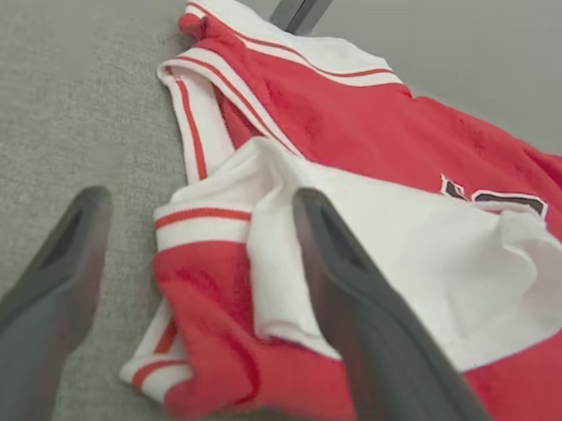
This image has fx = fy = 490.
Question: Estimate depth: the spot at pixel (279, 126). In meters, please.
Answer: Somewhere near 0.224 meters.

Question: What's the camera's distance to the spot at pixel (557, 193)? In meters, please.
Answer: 0.329 meters from the camera.

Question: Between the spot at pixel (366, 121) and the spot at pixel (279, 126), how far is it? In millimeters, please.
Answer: I get 67 millimeters.

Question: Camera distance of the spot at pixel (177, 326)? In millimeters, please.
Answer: It's 142 millimeters away.

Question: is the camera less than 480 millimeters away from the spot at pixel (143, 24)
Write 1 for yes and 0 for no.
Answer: 1

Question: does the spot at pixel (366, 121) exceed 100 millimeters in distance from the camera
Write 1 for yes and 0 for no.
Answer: 1

